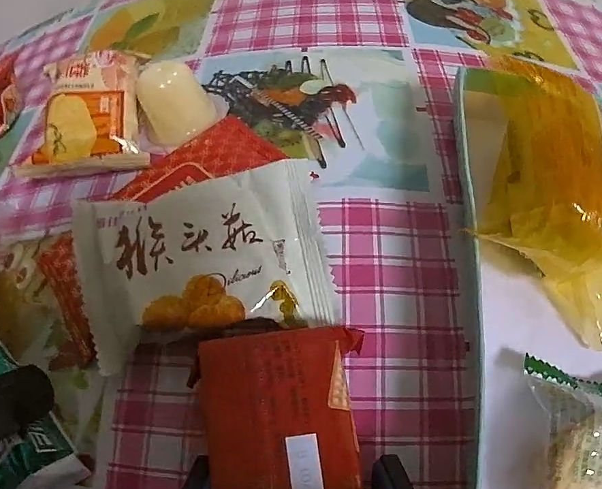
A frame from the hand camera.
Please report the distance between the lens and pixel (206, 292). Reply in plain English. Pixel (206, 292) lies at roughly 12 centimetres from the camera.
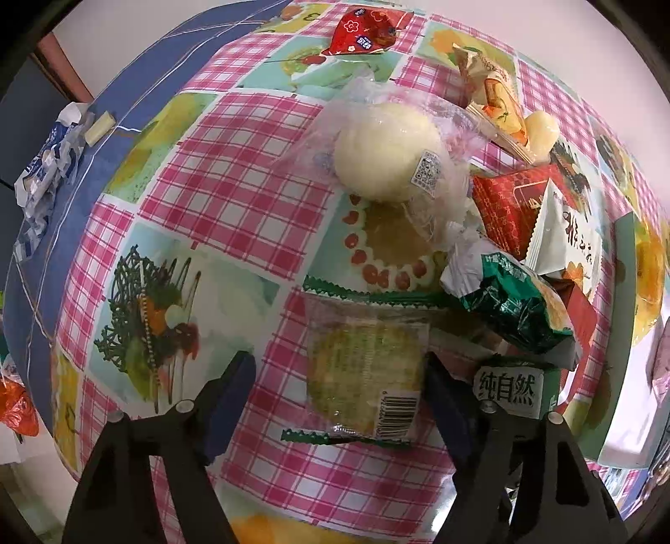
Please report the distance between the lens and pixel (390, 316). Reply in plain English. Pixel (390, 316) lies at roughly 10 centimetres from the camera.
